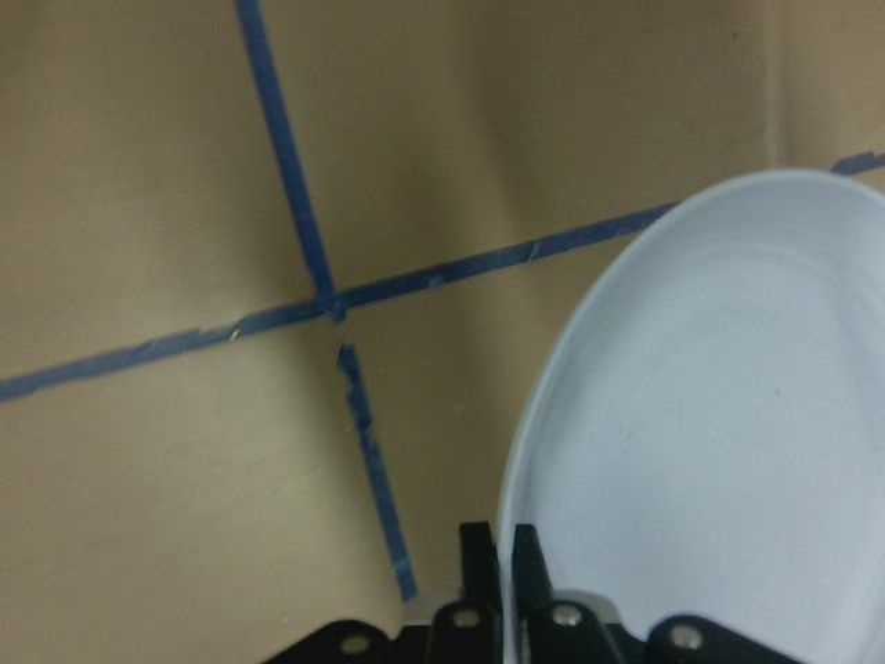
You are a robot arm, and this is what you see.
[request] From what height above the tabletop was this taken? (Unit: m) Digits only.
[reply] 0.323
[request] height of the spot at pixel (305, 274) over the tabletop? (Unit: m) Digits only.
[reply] 0.000
